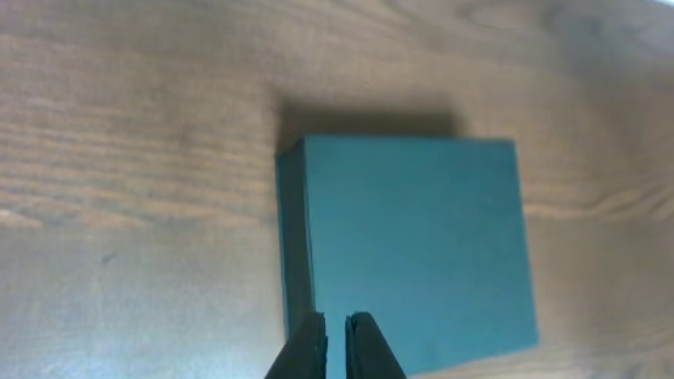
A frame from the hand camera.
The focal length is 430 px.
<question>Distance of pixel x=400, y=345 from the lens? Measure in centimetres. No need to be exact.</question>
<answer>about 31 cm</answer>
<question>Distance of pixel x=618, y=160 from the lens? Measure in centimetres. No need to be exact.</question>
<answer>about 57 cm</answer>
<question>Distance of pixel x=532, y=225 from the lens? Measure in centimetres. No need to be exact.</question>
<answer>about 49 cm</answer>
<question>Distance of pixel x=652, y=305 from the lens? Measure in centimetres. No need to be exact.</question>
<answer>about 56 cm</answer>
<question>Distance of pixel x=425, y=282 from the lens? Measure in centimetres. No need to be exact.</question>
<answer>about 33 cm</answer>
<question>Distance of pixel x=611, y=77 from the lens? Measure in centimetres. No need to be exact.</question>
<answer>about 59 cm</answer>
